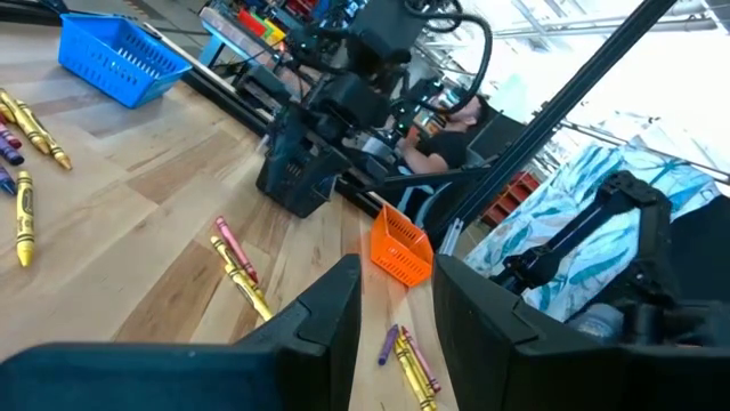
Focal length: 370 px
Q: Would at least one of these be false in the camera view: 'the yellow crayon at pixel (26,238) is right of the gripper', 'the gripper is left of the yellow crayon at pixel (26,238)'? Answer in JSON.
A: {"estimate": "yes"}
Q: To move the yellow crayon at pixel (26,238) toward the middle of the image, do I slide it right or left? Answer in JSON.
A: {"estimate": "right"}
Q: Should someone push the pink crayon at pixel (229,239) leftward, as the camera sees it, to bring it within the gripper's reach? Answer in JSON.
A: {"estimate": "no"}
